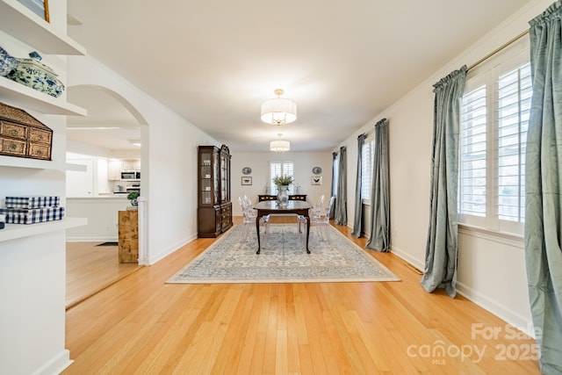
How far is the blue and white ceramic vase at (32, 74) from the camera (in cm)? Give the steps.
Opposite edges: (11, 68), (65, 90)
Real size ≈ 30.9 cm
Size in the image = √((65 − 11)² + (90 − 68)²) = 58 px
Focal length ≈ 240 px
Depth = focal length × real size / size in the image = 240 × 30.9 / 58 = 127.9 cm
